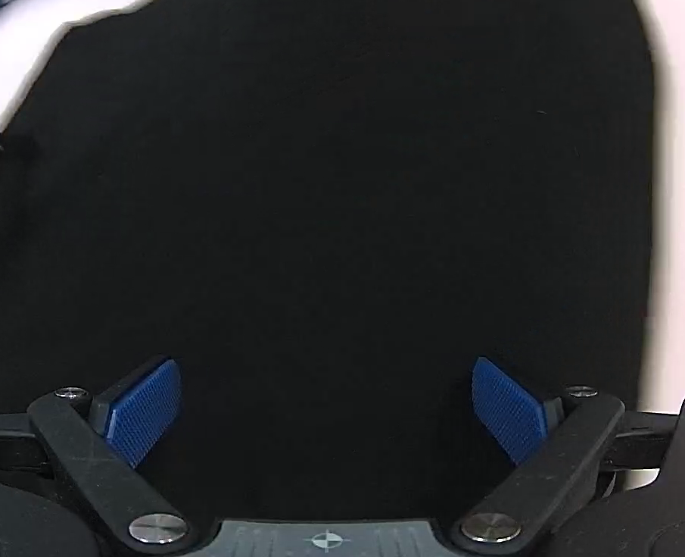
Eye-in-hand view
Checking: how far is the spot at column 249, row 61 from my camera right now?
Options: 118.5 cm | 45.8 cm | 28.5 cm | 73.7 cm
28.5 cm
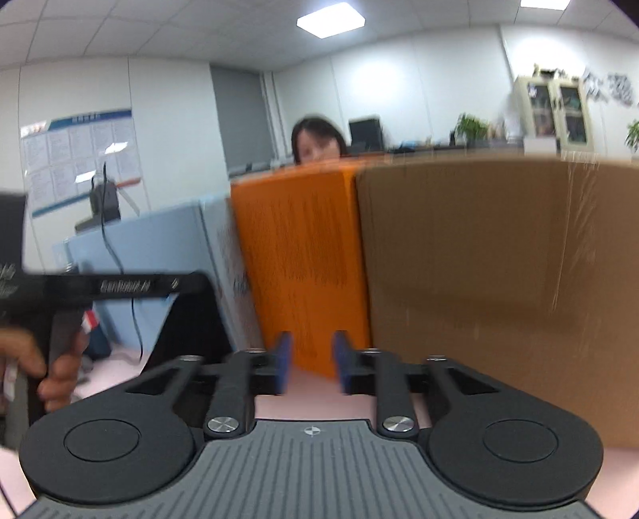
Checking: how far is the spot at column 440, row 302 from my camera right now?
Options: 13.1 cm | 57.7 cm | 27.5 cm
27.5 cm
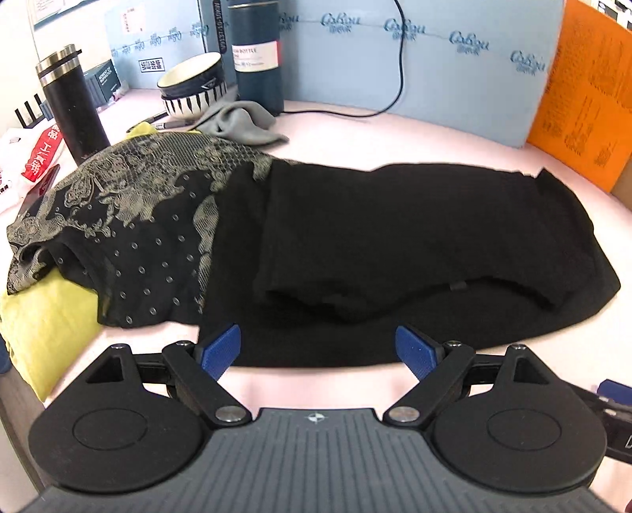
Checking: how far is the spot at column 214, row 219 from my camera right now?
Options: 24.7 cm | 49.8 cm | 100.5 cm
24.7 cm
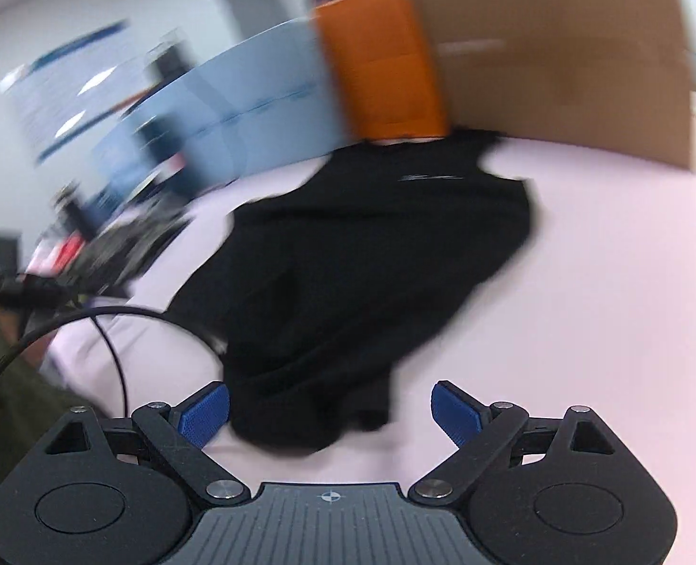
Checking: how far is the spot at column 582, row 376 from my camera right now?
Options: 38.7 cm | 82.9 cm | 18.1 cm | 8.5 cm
18.1 cm
